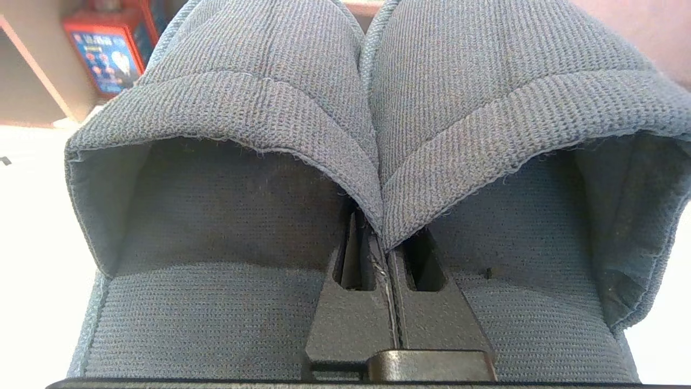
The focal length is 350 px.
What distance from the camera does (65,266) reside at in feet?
2.327

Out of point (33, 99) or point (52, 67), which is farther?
point (33, 99)

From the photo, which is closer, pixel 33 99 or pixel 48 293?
pixel 48 293

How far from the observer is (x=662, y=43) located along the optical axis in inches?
45.82

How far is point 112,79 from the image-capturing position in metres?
0.835

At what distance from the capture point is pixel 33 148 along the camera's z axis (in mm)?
863

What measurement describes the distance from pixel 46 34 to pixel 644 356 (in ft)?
4.567

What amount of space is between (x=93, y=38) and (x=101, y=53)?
3.5 cm

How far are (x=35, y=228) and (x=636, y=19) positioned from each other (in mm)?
1749

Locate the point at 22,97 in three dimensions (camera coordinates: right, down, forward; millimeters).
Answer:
(-807, -242, 859)

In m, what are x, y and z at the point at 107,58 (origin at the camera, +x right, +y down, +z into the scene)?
(-0.555, -0.315, 0.795)

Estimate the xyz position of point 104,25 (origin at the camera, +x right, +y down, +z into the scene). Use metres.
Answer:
(-0.525, -0.367, 0.747)

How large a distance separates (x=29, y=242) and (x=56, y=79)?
35.1 centimetres

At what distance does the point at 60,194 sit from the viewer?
2.619 feet

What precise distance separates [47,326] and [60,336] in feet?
0.115

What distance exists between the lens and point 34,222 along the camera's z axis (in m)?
0.754

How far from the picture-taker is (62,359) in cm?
61.4

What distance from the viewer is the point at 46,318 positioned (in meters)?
0.651

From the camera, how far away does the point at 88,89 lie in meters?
0.839

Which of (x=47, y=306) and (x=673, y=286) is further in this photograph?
(x=673, y=286)

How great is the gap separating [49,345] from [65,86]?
0.540m
